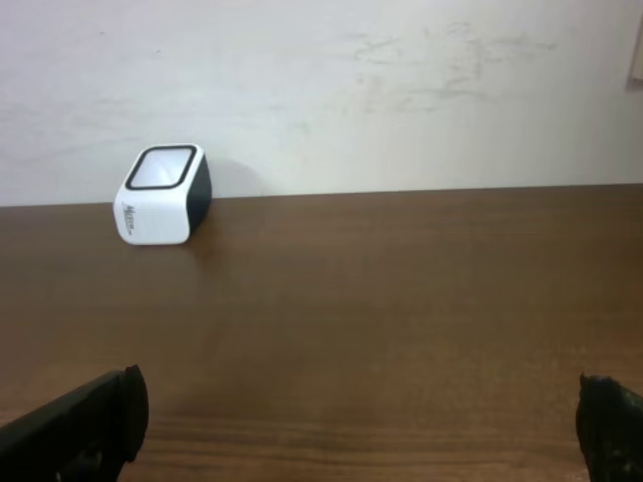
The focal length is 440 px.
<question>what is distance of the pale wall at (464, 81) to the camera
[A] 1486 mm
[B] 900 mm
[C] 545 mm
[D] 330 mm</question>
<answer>C</answer>
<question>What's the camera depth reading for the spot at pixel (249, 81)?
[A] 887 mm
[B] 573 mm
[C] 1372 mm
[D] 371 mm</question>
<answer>B</answer>
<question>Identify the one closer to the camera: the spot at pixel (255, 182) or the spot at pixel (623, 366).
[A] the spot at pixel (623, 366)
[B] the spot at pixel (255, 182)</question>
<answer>A</answer>
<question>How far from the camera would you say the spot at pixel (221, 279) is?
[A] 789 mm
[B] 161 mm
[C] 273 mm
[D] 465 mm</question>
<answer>D</answer>
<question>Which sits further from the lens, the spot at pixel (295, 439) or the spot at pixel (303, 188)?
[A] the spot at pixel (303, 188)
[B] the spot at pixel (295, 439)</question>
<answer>A</answer>
